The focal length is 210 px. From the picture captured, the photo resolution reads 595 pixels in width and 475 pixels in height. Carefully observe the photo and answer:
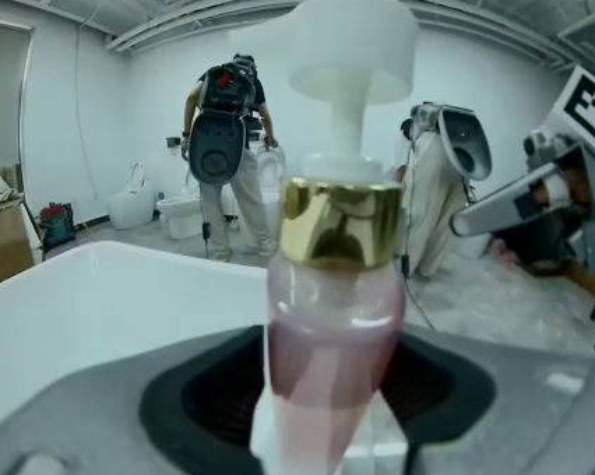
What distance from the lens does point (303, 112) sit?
2109 millimetres

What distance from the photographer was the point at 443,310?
1.206 meters

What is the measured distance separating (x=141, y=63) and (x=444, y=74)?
4068mm

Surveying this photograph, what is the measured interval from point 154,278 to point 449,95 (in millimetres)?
2997

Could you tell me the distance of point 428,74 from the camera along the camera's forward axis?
1.713 m

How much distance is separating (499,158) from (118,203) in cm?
477.9

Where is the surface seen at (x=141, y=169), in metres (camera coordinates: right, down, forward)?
(-2.012, -0.829, 2.288)

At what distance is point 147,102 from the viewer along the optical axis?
228.2 cm

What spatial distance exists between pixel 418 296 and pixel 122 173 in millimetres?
3986

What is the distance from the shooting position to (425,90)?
5.884 ft

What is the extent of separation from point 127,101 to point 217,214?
2.740 m

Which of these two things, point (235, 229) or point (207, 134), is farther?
point (235, 229)

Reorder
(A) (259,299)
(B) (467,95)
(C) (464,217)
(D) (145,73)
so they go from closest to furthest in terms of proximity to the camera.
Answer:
(C) (464,217) → (A) (259,299) → (B) (467,95) → (D) (145,73)

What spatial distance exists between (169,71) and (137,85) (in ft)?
2.060

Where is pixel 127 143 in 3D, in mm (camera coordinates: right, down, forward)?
(-2598, -1366, 2530)

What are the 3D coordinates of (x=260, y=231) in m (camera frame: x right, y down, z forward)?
(-0.310, -0.051, 1.749)

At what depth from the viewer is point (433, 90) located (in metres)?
1.772

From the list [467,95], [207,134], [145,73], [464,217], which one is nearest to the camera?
[464,217]

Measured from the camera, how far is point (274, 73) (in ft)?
6.508

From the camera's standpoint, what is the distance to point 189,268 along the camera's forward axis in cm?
45.0

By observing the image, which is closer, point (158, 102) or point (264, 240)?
point (264, 240)

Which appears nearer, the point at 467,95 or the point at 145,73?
the point at 467,95

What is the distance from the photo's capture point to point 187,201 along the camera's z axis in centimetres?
196.2
